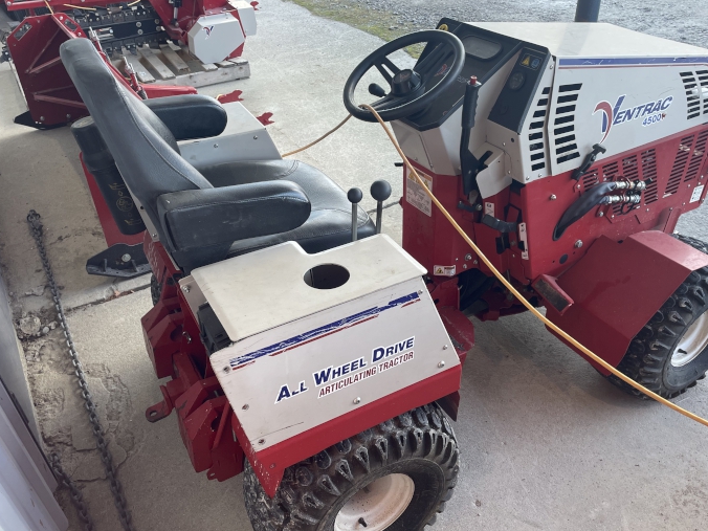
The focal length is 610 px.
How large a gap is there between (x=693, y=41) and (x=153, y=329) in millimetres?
5379

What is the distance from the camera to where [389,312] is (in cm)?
136

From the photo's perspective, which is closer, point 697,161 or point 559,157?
point 559,157

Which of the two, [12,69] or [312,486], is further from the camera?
[12,69]

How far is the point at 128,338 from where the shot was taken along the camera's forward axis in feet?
8.19

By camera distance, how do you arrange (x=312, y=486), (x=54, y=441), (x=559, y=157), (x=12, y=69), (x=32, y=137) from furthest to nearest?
1. (x=12, y=69)
2. (x=32, y=137)
3. (x=54, y=441)
4. (x=559, y=157)
5. (x=312, y=486)

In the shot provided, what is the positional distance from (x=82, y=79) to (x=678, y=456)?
201 cm

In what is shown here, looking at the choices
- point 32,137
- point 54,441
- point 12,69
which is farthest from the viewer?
point 12,69

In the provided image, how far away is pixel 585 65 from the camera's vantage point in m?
1.67

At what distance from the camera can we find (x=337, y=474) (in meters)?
1.42

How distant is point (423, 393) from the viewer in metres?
1.51

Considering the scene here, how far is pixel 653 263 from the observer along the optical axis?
1.88 m

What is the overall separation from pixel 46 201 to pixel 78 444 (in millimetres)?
1957

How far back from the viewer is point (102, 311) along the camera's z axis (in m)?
2.66

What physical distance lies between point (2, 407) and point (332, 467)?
36.9 inches

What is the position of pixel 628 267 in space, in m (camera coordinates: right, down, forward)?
(0.87, 0.01, 1.91)

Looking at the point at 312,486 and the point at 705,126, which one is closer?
the point at 312,486

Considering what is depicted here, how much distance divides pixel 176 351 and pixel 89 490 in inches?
19.9

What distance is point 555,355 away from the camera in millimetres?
2296

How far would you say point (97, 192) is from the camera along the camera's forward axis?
283cm

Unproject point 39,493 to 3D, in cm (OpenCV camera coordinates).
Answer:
(-86, 62, 167)

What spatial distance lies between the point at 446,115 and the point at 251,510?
1165 millimetres

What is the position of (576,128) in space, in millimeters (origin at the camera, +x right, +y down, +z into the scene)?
(636, -392, 1732)
